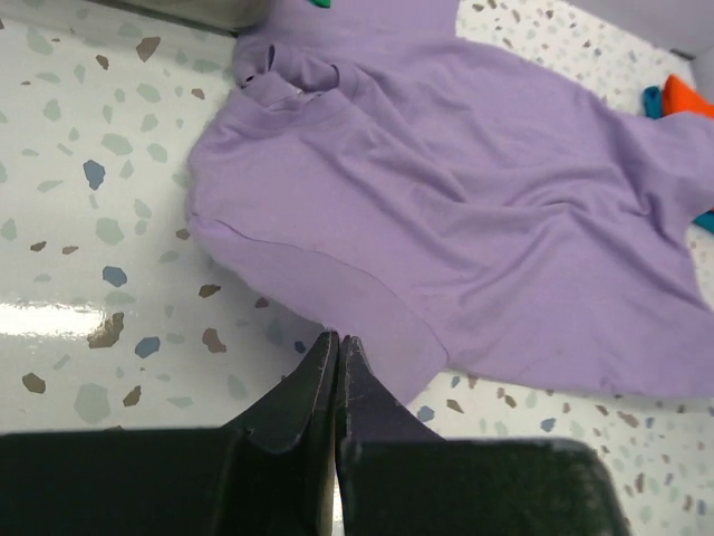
### is the surface at (153, 31) nearer to camera compared to the surface at (697, 243)
[A] No
[B] Yes
B

### What's the distance to the surface at (28, 427) from the camera position?
[A] 24.2 cm
[B] 12.6 cm
A

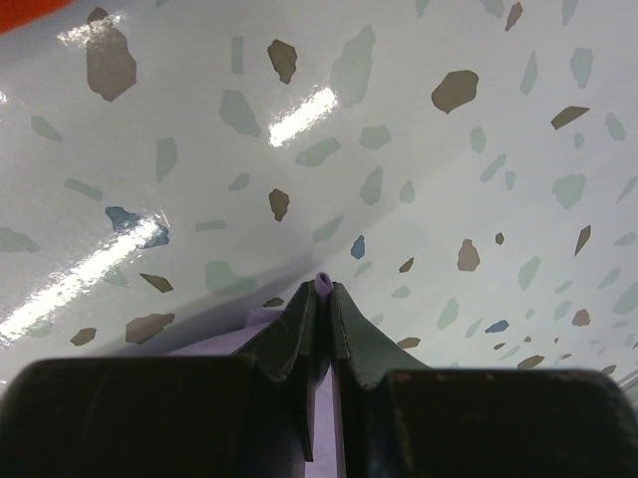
### is the surface at (25, 161) nearer to camera compared to the surface at (21, 351)
[A] No
[B] Yes
B

### What's the distance to the surface at (387, 51) from the camera position?
[A] 22.5 cm
[B] 12.9 cm
[C] 7.4 cm
B

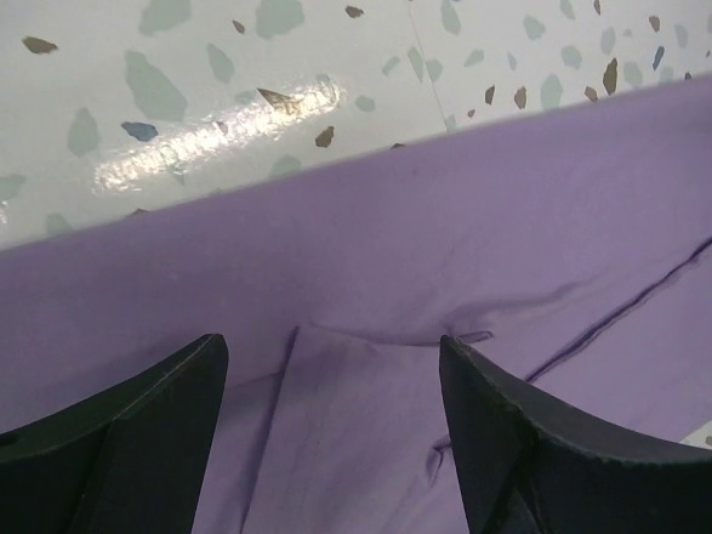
### is the surface at (381, 319) nearer to camera compared to the surface at (22, 382)
[A] Yes
[B] No
B

### What's the distance to the surface at (700, 300) from the camera position?
[A] 6.1 cm
[B] 32.6 cm
[C] 10.6 cm
[D] 18.6 cm
B

